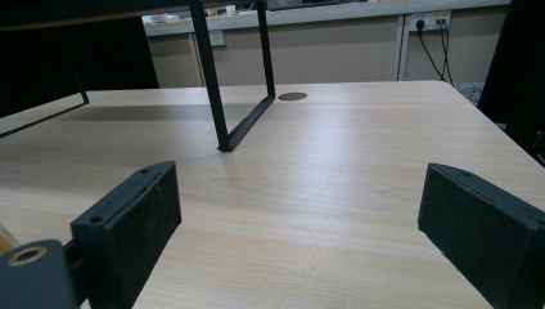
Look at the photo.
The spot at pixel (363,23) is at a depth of 132.2 centimeters.
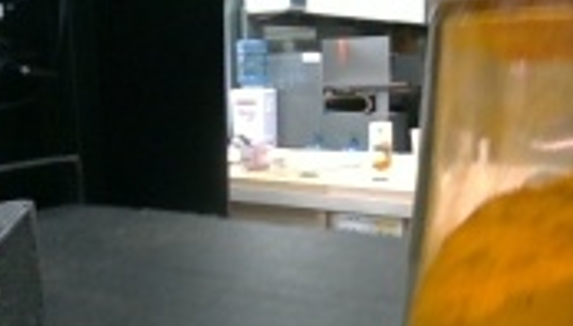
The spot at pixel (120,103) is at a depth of 150.1 centimeters.
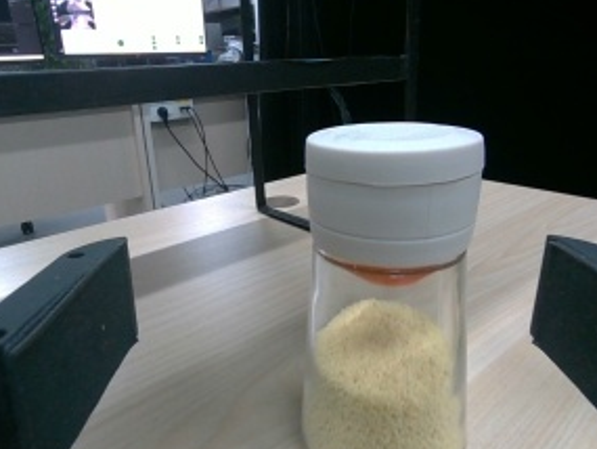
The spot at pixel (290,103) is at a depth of 134.6 centimeters.
